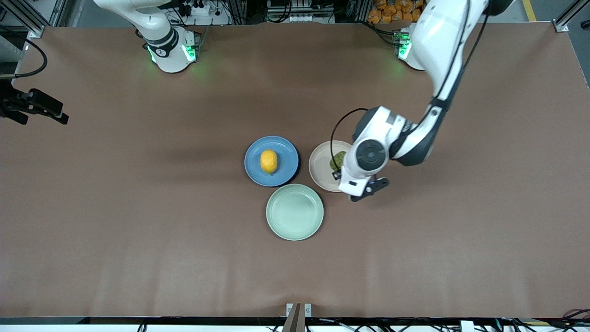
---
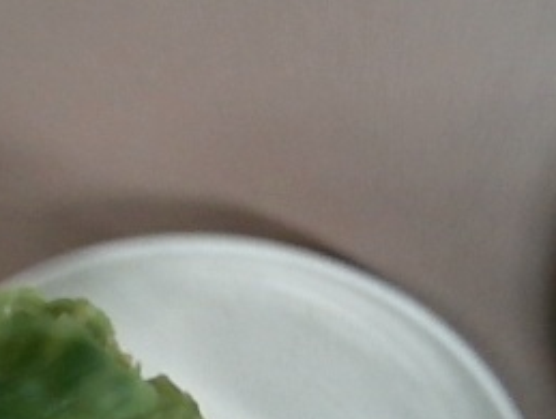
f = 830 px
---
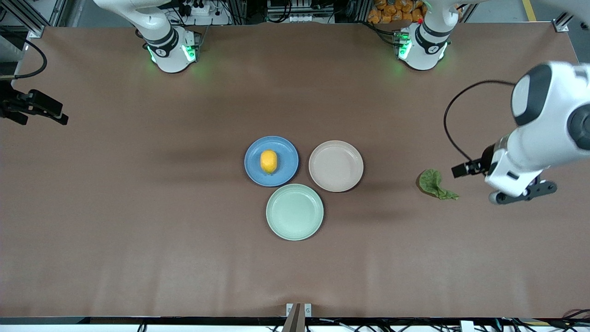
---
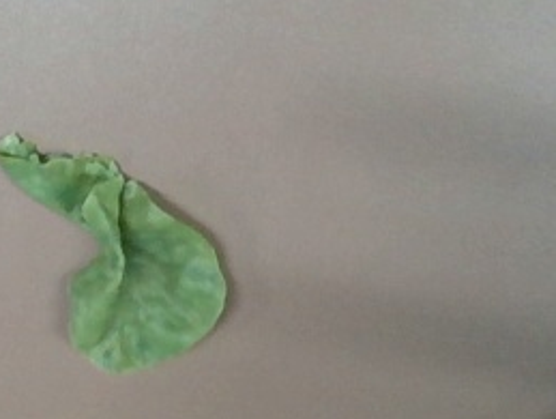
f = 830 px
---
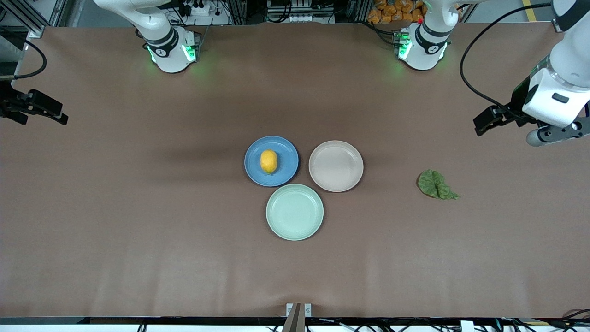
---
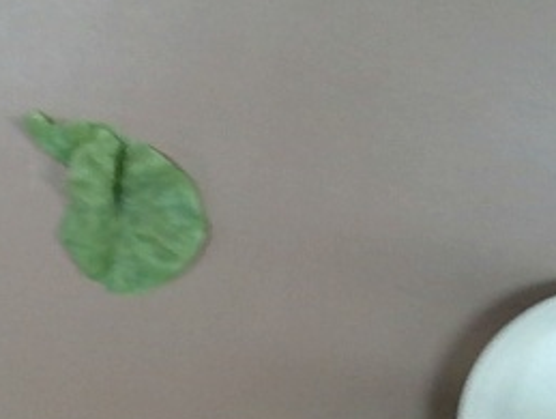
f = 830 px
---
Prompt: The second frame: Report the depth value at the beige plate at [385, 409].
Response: The camera is separated from the beige plate at [385, 409] by 243 mm.

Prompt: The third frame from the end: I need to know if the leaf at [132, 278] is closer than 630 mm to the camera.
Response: yes

